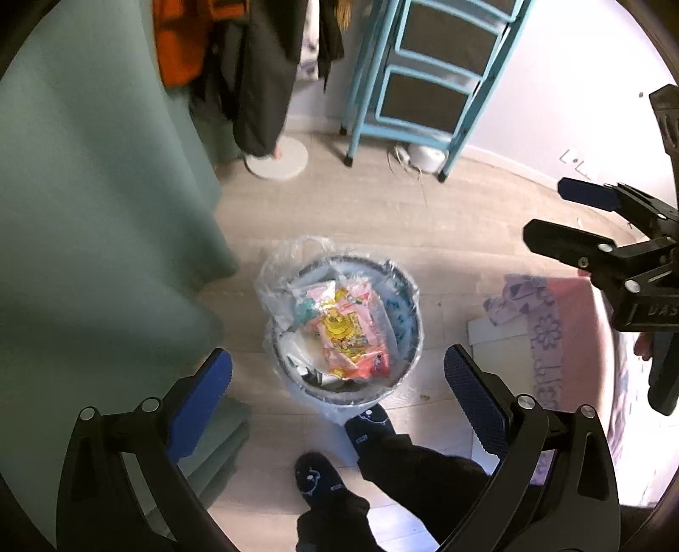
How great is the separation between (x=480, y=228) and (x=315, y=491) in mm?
1005

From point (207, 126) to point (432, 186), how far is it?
2.603 ft

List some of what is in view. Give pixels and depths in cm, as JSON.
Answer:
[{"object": "lined trash bin", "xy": [339, 327], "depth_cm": 42.2}, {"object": "pale wood floor", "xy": [446, 221], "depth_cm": 85.9}]

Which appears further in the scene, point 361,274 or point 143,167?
point 361,274

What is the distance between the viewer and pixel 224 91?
405 mm

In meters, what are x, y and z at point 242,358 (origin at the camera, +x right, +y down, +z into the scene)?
(-0.245, 0.214, 0.619)

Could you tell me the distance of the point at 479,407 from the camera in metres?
0.07

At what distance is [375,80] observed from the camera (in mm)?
595

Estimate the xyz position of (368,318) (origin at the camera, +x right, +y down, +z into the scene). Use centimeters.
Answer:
(5.2, 7.3, 44.1)

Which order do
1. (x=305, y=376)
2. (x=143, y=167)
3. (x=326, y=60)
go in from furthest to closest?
(x=326, y=60) → (x=305, y=376) → (x=143, y=167)

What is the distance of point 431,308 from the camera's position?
742 mm

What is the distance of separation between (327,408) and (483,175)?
3.750ft

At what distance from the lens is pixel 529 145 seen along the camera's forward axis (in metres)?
0.86

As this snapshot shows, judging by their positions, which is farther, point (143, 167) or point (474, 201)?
point (474, 201)

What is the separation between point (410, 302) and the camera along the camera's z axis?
1.357 feet

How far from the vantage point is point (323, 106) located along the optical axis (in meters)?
0.80

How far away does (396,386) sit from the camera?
1.181ft

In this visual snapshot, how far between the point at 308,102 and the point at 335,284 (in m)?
0.72
